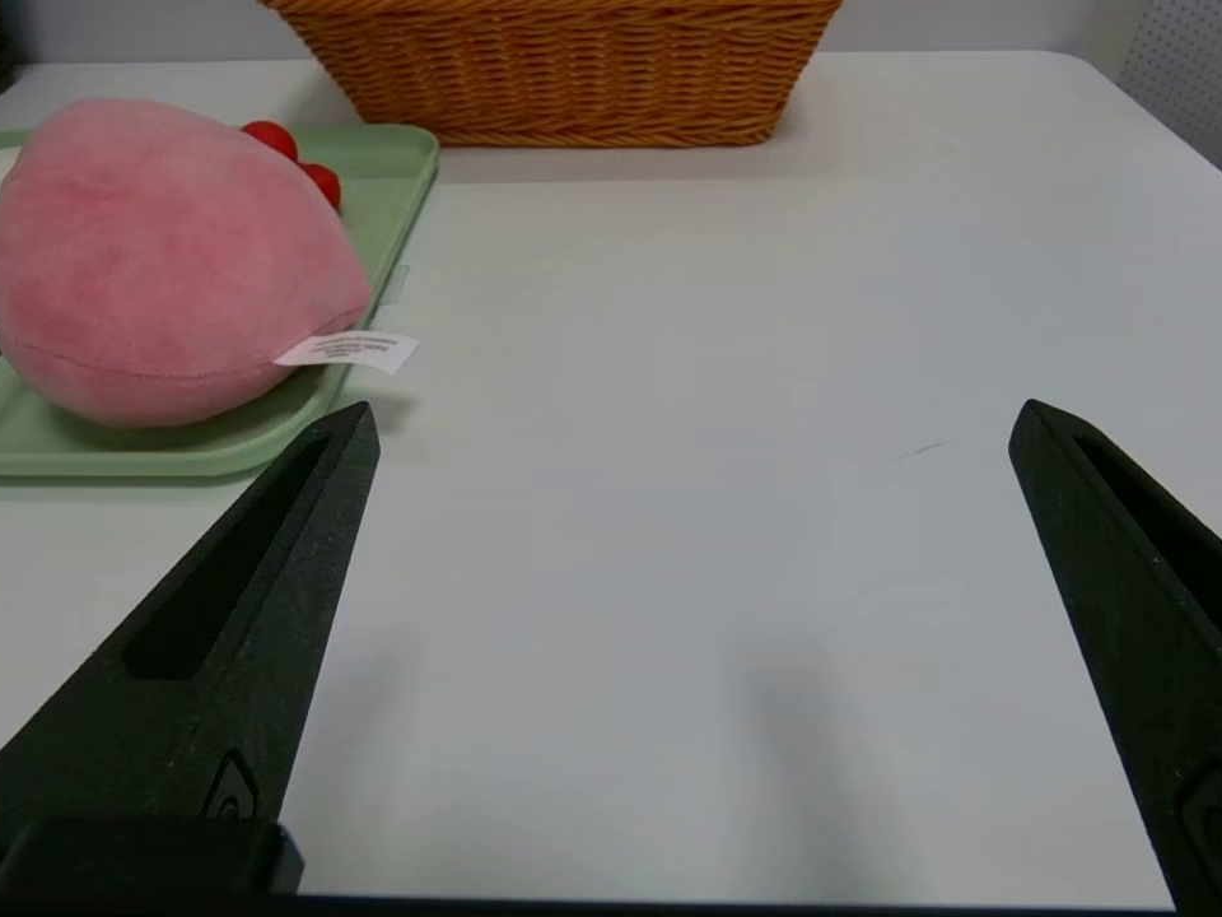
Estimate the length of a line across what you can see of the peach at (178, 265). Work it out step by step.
Physical span ≈ 10.1 cm
Opposite edges: (124, 426), (226, 126)
Span in pixels = √((226 − 124)² + (426 − 126)²) = 317 px
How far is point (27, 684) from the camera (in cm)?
19.9
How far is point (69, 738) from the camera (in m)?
0.070
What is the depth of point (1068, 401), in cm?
27.8
